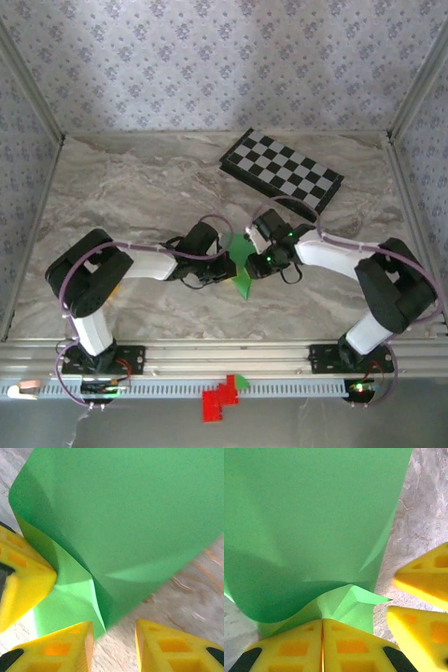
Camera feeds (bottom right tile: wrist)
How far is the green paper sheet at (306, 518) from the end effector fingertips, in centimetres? 5.7
